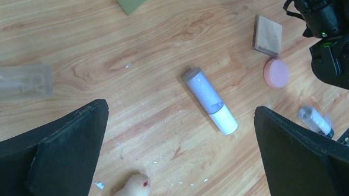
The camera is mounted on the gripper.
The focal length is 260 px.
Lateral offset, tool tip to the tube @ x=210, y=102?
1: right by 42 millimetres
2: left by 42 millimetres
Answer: 1
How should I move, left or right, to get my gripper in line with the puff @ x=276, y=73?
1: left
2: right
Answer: 2
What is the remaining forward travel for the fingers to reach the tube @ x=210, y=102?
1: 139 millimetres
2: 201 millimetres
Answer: 1
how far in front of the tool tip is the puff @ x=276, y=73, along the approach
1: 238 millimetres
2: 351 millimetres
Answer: 1
